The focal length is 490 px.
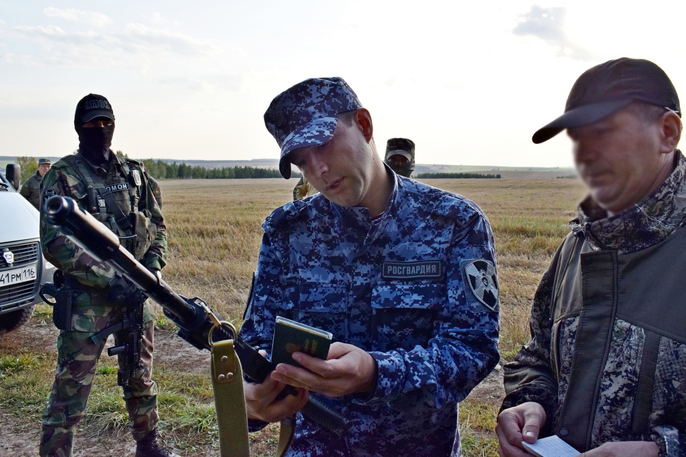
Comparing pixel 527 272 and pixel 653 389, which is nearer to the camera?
pixel 653 389

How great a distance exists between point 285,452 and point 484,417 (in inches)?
102

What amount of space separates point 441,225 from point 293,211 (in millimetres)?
578

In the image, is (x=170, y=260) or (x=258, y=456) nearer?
(x=258, y=456)

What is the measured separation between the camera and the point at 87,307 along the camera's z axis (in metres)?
3.62

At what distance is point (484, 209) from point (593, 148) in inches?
856

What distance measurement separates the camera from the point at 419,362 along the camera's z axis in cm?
150

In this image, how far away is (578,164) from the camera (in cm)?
51

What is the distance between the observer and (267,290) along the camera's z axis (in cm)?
187

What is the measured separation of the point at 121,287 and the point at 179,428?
1.35m

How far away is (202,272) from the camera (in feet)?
29.4

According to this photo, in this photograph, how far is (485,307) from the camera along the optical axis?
61.9 inches

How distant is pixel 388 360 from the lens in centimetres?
148

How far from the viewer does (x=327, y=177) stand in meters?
1.67

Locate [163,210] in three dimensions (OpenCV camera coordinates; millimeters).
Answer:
(-9400, -966, 25812)

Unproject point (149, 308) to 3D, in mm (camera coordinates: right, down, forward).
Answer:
(-1602, 665, 4082)

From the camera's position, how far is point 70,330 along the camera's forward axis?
11.6 feet

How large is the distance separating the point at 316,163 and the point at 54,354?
5.35 m

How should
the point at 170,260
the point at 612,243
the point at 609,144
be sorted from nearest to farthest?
the point at 609,144 < the point at 612,243 < the point at 170,260

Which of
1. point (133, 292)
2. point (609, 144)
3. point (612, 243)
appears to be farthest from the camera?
point (133, 292)

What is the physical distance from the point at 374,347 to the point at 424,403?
0.32m

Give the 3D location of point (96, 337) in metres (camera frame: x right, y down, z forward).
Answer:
(-1.78, 0.79, 3.54)
